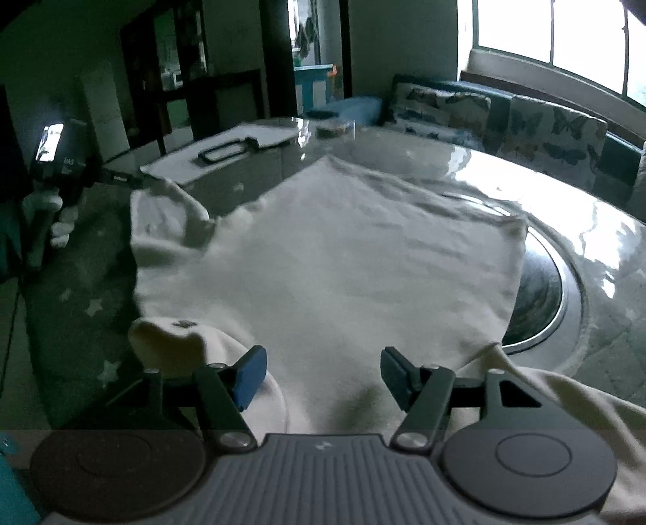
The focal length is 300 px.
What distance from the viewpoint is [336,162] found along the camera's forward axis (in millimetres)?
403

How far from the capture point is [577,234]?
0.923 feet

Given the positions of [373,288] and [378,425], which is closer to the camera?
[378,425]

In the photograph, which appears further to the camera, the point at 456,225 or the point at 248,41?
the point at 248,41

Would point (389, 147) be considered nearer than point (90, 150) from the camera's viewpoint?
Yes

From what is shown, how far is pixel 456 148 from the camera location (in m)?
0.496

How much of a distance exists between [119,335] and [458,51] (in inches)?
84.61

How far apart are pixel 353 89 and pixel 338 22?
2387 mm

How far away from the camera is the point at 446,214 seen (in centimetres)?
31.0

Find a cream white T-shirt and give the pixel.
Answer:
(343, 263)

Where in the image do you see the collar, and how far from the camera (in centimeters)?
(181,343), 16.4 centimeters

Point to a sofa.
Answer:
(525, 117)

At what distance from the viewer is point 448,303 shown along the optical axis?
21.4 centimetres

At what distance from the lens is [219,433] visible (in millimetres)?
57

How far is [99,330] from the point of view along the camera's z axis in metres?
0.209

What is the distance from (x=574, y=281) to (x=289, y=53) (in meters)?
2.925

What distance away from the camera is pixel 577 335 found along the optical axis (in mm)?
181

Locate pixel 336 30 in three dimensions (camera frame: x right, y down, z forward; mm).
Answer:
(194, -3446, 3086)

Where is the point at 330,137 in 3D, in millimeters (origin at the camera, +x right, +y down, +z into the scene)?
(16, -280, 541)

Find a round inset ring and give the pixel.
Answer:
(544,291)

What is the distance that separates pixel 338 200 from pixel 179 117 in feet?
15.740
